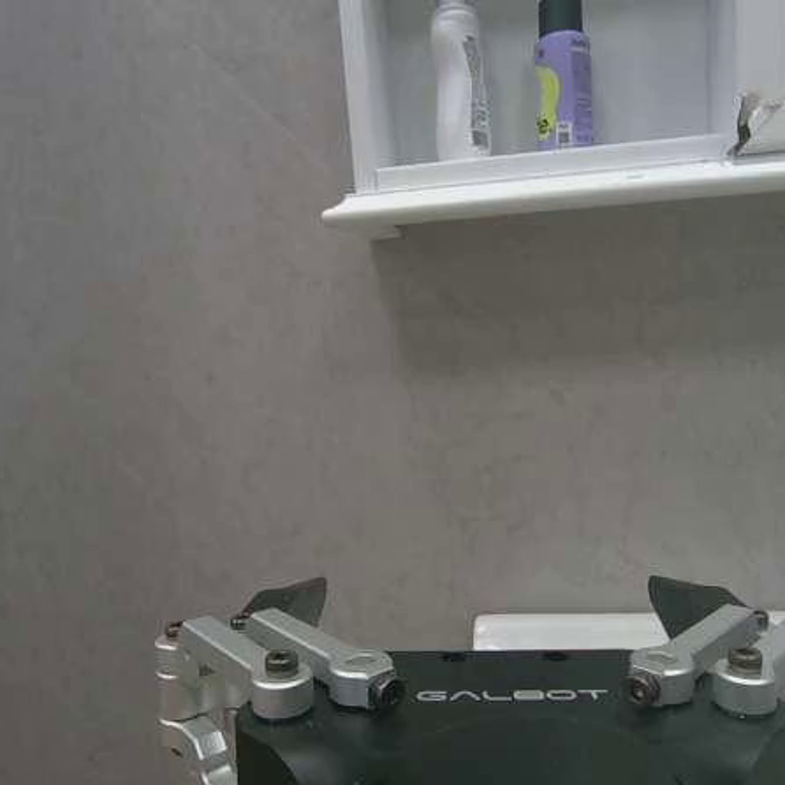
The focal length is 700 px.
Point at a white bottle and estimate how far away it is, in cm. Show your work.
Position in the image: (456, 39)
Edge pixels: (437, 80), (483, 78)
Apparent size = sqrt((483 - 437)**2 + (80 - 78)**2) = 46 px
Physical size ~ 3.4 cm
Distance = focal length * physical size / apparent size = 700 * 3.4 / 46 = 51.7 cm
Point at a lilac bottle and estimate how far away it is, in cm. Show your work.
Position in the image: (565, 124)
Edge pixels: (537, 75), (590, 73)
Apparent size = sqrt((590 - 537)**2 + (75 - 73)**2) = 53 px
Physical size ~ 3.9 cm
Distance = focal length * physical size / apparent size = 700 * 3.9 / 53 = 51.5 cm
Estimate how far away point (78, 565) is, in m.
0.701
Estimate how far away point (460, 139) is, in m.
0.519
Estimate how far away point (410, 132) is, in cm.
57.5
